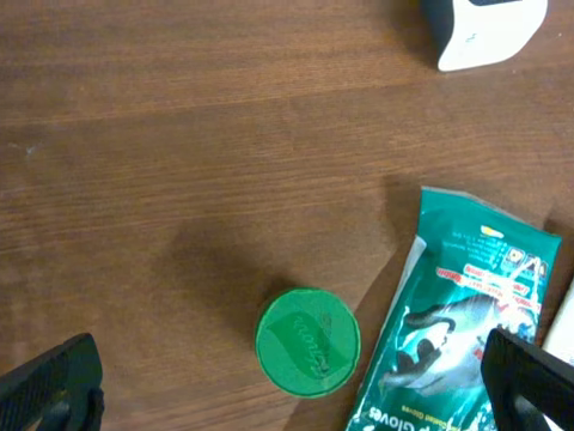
Q: How far from the camera would you say pixel (261, 389) is?
A) 1491 mm
B) 680 mm
C) 310 mm
A: C) 310 mm
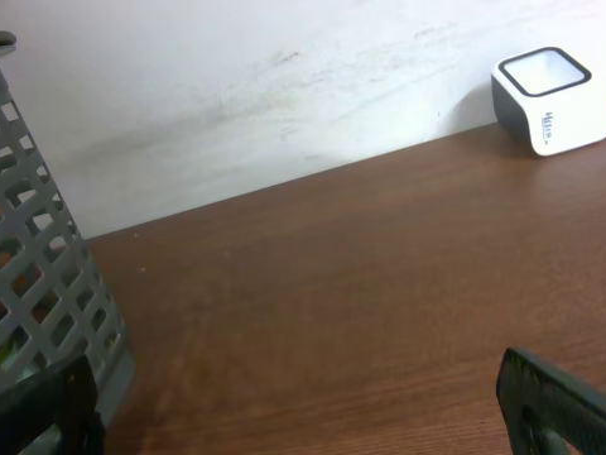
Q: How far from the camera would you say pixel (333, 345) is?
A) 325 mm
B) 710 mm
A: A) 325 mm
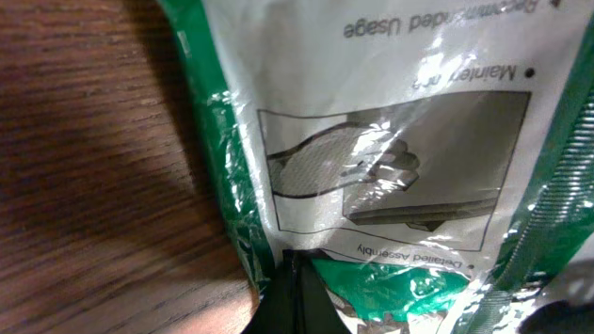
Q: How far from the camera would you say pixel (323, 132) is?
A) 116 mm
B) 49 mm
C) 75 mm
A: C) 75 mm
